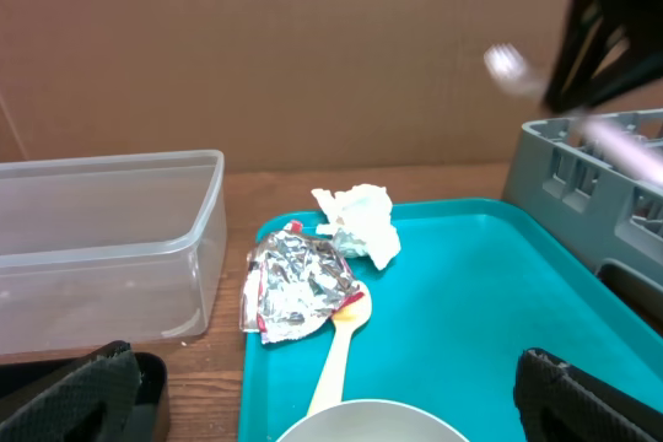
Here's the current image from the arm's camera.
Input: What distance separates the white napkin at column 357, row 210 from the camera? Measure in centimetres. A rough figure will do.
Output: It's 39 centimetres away.
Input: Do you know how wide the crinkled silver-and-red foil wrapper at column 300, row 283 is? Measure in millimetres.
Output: Something like 93 millimetres.
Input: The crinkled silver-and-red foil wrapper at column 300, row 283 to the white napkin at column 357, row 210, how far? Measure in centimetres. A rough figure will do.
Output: 10 centimetres or so.
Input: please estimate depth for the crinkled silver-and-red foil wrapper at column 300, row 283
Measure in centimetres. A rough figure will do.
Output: Its depth is about 32 centimetres.
